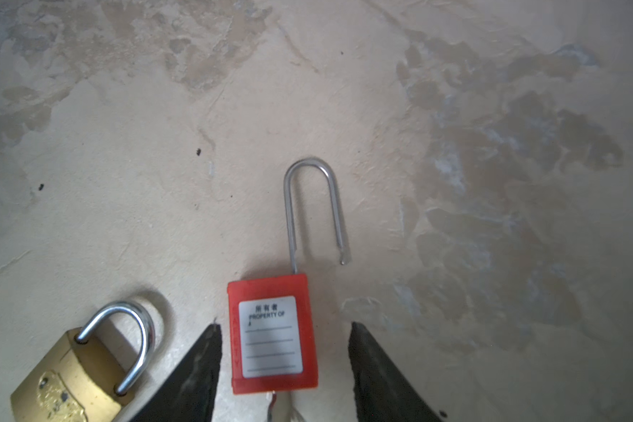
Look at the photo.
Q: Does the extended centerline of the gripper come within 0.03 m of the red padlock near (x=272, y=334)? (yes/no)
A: yes
